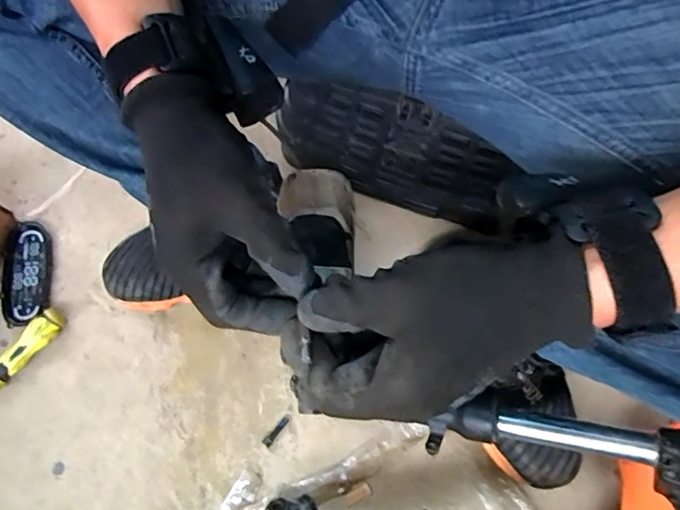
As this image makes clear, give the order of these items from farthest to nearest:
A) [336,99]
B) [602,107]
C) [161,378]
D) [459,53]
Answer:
1. [161,378]
2. [336,99]
3. [459,53]
4. [602,107]

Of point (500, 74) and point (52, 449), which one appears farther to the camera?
point (52, 449)

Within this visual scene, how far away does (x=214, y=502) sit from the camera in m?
0.543

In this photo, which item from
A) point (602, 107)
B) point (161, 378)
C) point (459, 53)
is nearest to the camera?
point (602, 107)

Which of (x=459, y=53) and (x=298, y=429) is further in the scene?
(x=298, y=429)

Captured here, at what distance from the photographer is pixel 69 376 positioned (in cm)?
57.1

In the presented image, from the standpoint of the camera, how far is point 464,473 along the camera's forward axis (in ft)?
1.863

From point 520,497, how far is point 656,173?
1.297 ft

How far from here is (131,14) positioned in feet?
0.870

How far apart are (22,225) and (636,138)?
647 millimetres

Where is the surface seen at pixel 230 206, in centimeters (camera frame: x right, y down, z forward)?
(-5.7, -2.5, 26.2)

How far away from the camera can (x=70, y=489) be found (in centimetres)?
53.9

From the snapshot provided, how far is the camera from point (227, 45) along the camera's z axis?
1.017 feet

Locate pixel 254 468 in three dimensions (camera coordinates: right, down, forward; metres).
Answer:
(-0.094, 0.233, 0.553)

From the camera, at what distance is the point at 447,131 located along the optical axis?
1.673 ft

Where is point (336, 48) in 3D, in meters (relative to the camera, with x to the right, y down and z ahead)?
(-0.003, -0.154, 0.383)

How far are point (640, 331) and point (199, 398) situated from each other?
0.472 meters

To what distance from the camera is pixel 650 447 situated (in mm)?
425

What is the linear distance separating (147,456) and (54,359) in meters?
0.159

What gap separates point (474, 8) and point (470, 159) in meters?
0.216

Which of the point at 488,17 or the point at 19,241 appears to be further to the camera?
the point at 19,241

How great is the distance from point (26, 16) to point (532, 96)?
0.342 meters

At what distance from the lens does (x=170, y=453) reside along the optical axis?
0.553m
